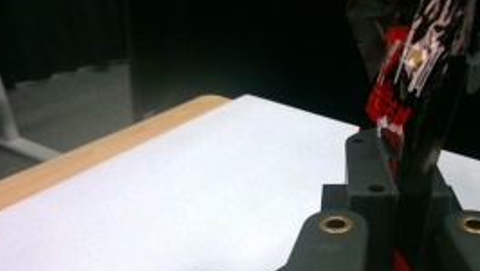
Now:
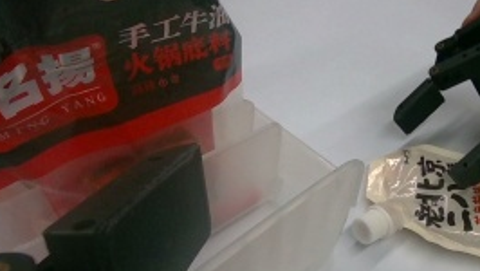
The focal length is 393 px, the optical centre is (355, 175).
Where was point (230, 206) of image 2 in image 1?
out of view
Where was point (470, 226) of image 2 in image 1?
out of view
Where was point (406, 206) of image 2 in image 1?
out of view
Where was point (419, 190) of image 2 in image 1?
out of view
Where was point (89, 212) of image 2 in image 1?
on the gripper
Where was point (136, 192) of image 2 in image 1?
on the gripper
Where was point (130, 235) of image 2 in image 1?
on the gripper
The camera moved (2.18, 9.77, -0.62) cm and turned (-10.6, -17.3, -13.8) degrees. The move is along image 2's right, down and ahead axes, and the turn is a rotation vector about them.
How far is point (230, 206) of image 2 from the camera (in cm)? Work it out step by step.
Same point in image 1: out of view, so can't triangulate
Depth by eye ≈ 21.5 cm
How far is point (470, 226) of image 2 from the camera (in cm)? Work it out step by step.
Same point in image 1: out of view, so can't triangulate
Depth by eye ≈ 24.1 cm
